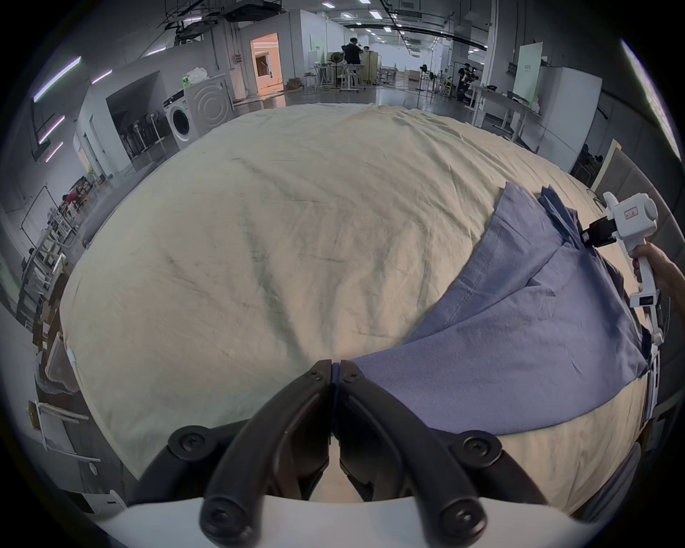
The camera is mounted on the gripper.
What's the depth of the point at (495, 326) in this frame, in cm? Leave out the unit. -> 15
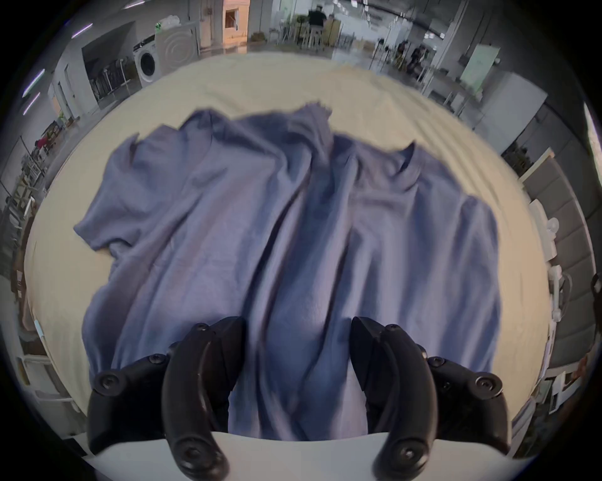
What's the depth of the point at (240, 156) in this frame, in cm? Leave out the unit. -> 17
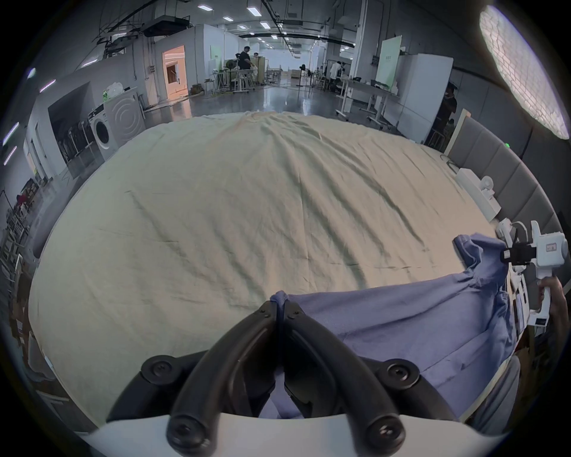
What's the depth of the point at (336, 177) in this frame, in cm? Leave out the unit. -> 36
